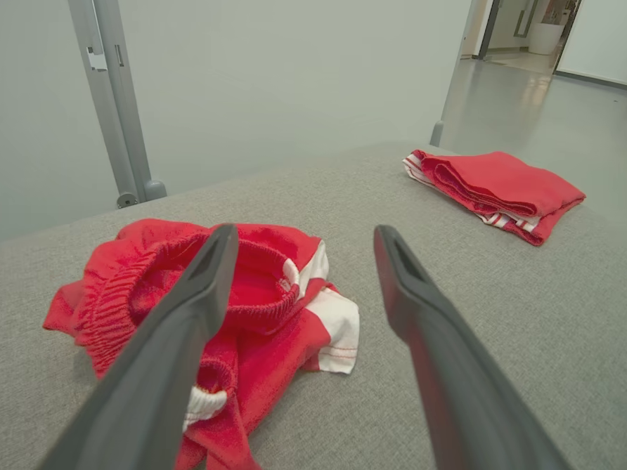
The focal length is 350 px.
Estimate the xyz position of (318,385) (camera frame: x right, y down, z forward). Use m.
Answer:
(0.003, 0.097, 0.227)

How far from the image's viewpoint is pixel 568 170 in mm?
1613

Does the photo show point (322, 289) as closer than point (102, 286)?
No

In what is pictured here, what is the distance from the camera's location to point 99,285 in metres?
0.151

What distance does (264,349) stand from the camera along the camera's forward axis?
0.209 m

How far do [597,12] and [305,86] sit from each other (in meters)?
3.607

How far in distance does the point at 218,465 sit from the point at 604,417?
26.2 cm

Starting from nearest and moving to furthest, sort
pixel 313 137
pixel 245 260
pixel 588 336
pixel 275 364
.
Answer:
pixel 275 364
pixel 245 260
pixel 588 336
pixel 313 137

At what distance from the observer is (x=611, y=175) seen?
159.9 cm

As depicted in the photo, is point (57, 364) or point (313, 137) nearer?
point (57, 364)

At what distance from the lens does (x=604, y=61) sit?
296.2 cm

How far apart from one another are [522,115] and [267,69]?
2169 millimetres

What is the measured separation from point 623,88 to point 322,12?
351.5cm

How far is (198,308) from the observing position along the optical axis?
0.078 meters

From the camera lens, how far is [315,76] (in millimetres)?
804

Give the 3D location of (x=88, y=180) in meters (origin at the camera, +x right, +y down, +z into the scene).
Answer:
(-0.418, -0.102, 0.606)

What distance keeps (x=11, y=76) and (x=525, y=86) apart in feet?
11.468

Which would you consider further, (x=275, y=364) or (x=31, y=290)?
(x=31, y=290)

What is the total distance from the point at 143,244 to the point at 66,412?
0.115 metres

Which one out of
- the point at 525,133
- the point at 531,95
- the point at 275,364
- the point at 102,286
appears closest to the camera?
the point at 102,286

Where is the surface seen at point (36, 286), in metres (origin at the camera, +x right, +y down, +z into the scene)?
(-0.231, 0.043, 0.270)

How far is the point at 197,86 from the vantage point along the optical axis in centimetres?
65.2

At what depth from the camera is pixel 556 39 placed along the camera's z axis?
366.6 centimetres
